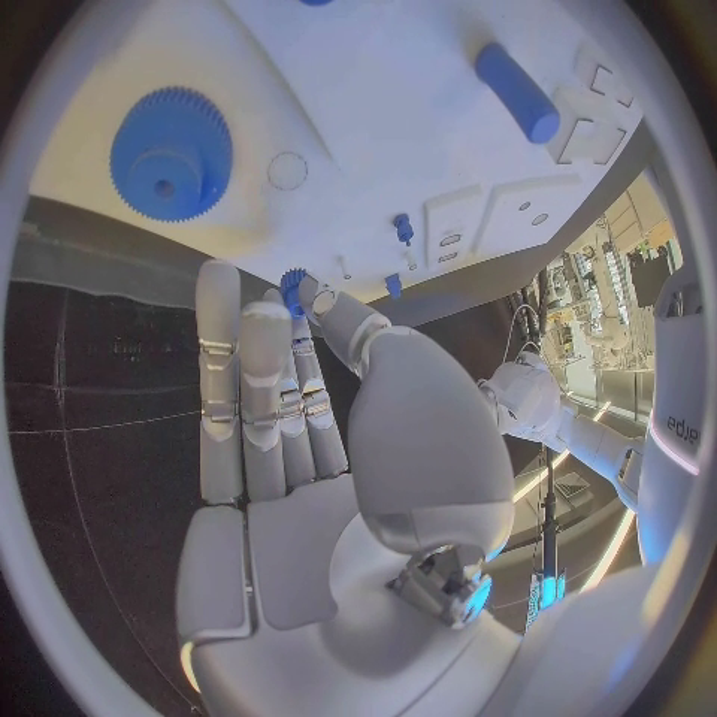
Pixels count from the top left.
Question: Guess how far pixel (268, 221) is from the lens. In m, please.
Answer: That's 0.123 m.

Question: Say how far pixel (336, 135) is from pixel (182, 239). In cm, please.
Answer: About 11.7 cm apart.

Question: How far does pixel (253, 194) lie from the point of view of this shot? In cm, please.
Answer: That's 9.8 cm.

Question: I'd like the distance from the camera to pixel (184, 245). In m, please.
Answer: 0.112 m or so.

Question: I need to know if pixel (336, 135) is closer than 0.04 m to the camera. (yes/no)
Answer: no

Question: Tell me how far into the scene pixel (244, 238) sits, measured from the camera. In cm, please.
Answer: Pixel (244, 238) sits about 12.7 cm away.

